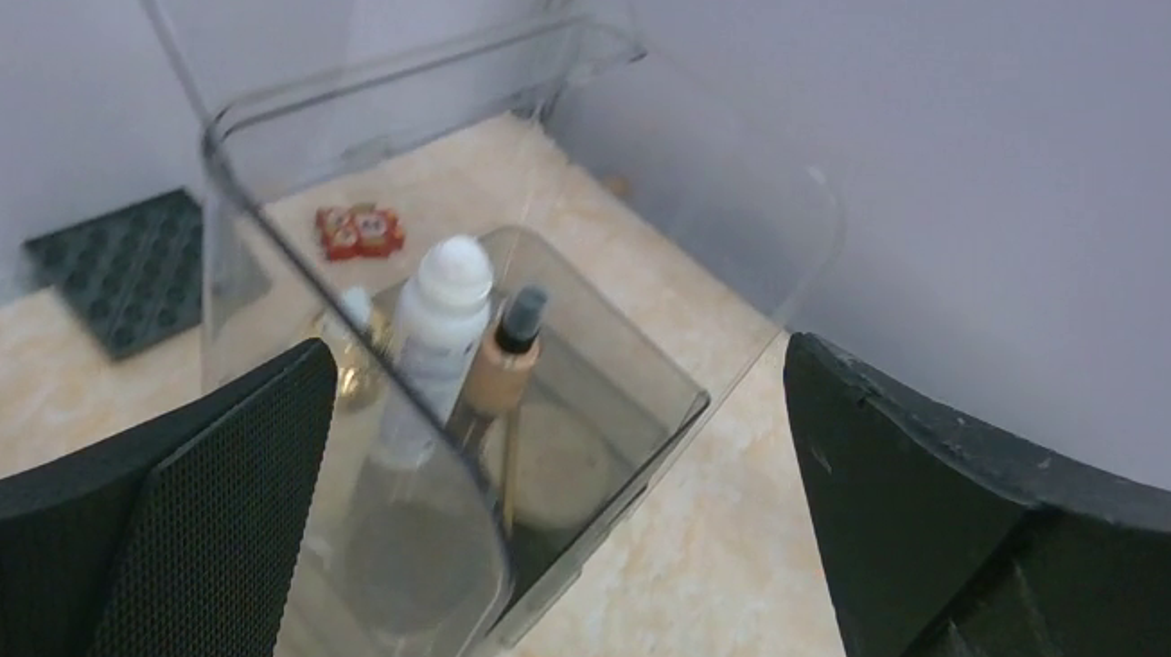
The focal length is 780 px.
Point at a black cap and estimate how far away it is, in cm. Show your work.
Position in the image: (527, 306)
Edge pixels: (510, 352), (533, 285)
Size in the image = √((533 − 510)² + (352 − 285)²) = 71 px
Physical size ≈ 4.2 cm
Depth = focal length × physical size / size in the image = 780 × 4.2 / 71 = 46.1 cm
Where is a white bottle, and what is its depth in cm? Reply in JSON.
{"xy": [442, 315], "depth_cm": 34.7}
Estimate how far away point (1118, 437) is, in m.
0.689
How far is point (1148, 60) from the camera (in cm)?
57.3
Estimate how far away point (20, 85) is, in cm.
49.6
